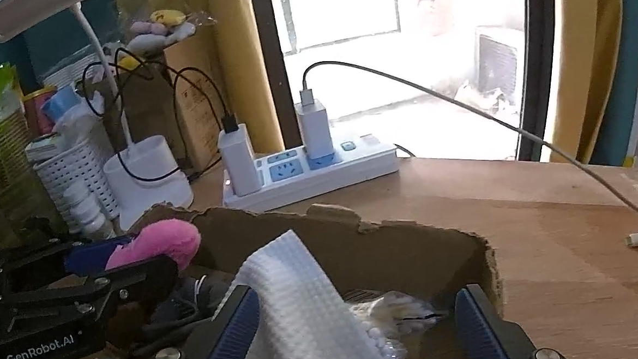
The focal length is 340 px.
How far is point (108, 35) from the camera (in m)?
0.399
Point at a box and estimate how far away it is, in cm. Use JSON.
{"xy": [423, 262], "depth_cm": 19.5}
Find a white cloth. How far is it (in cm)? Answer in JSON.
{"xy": [312, 348], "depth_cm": 12.6}
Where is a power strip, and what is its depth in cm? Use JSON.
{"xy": [290, 178], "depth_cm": 33.2}
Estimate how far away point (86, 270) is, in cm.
15.4
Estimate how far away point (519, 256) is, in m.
0.242
